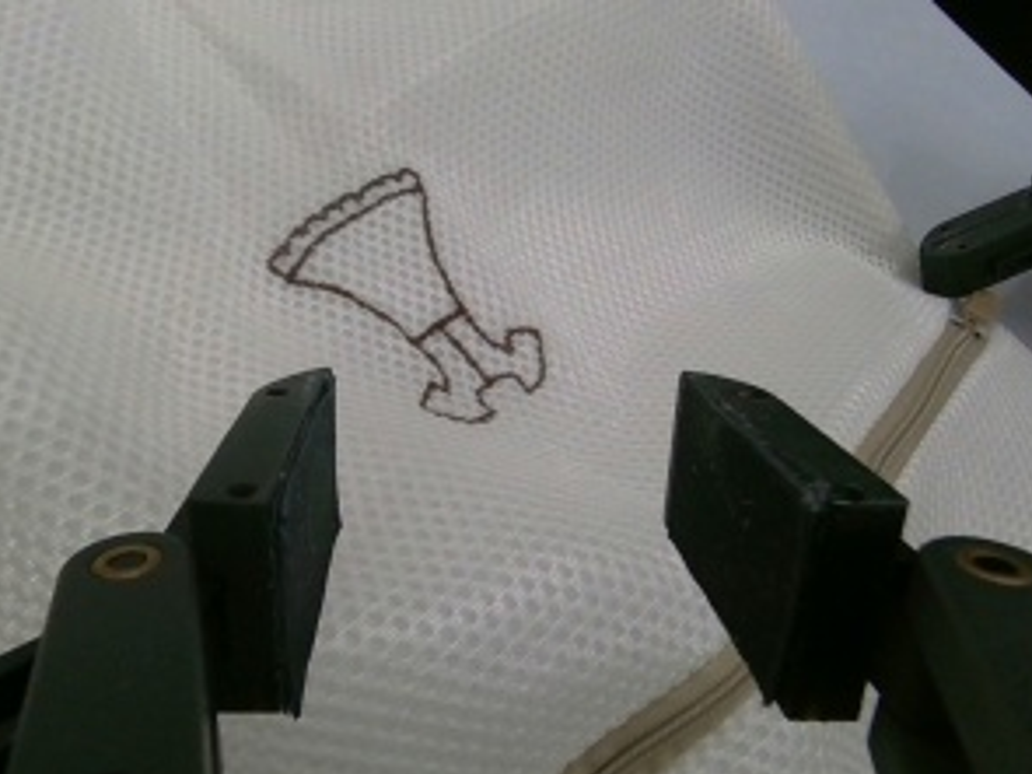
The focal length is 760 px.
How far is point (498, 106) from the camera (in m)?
0.238
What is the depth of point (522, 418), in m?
0.204
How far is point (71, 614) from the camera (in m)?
0.064
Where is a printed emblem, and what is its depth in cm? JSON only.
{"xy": [407, 292], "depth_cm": 20.8}
